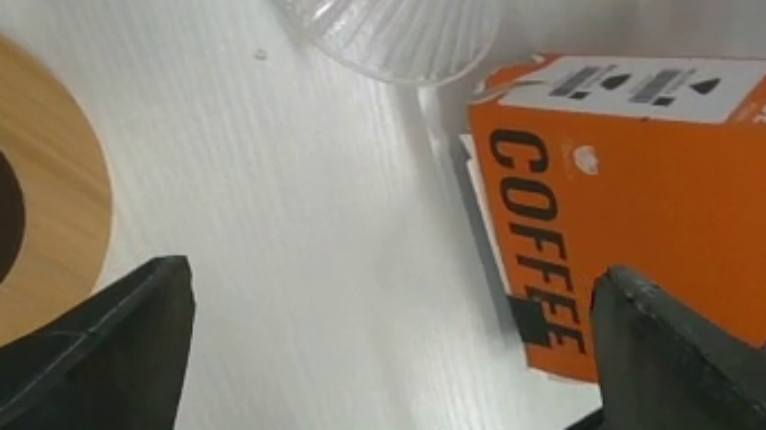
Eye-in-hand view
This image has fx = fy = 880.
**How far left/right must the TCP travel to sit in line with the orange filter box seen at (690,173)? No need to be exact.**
Looks like 91 millimeters to the right.

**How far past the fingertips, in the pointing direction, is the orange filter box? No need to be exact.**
Approx. 89 millimeters.

